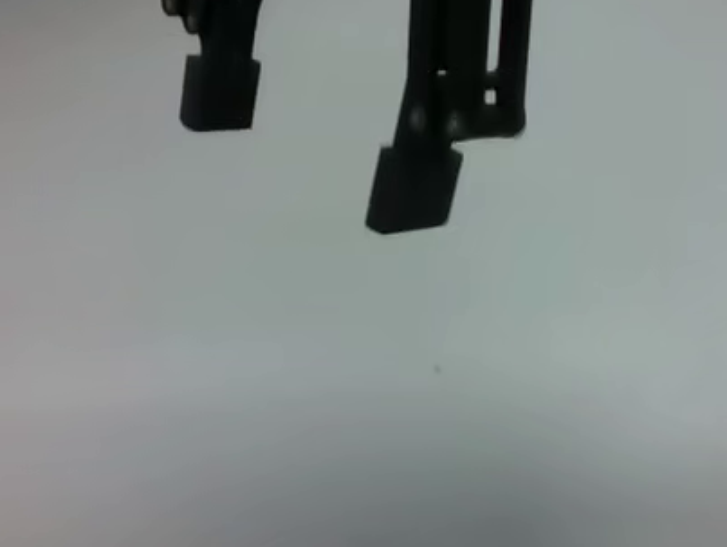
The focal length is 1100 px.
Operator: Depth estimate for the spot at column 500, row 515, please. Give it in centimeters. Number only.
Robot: 45.2
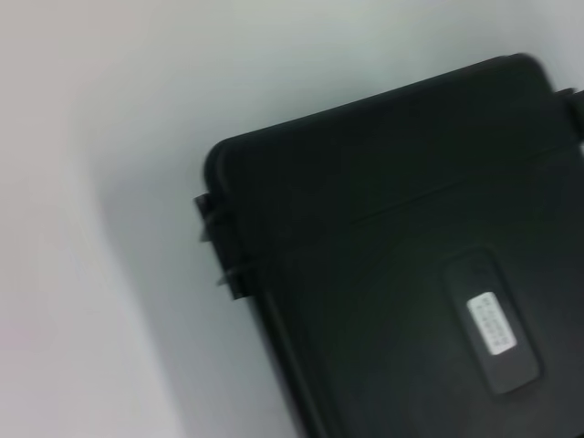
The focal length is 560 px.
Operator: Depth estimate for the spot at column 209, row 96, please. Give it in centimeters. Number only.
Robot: 42.2
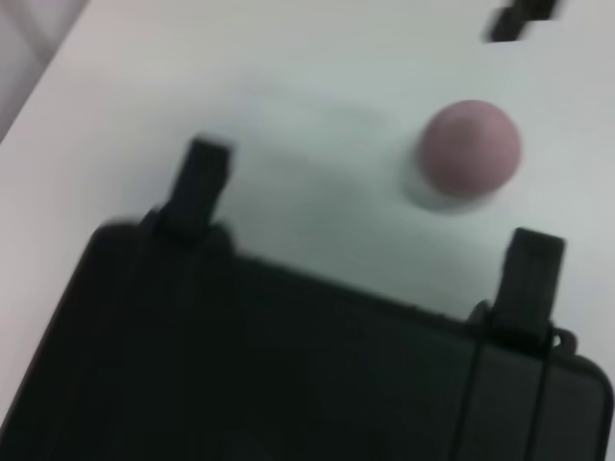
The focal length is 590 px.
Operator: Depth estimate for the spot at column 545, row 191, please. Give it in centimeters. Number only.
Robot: 42.1
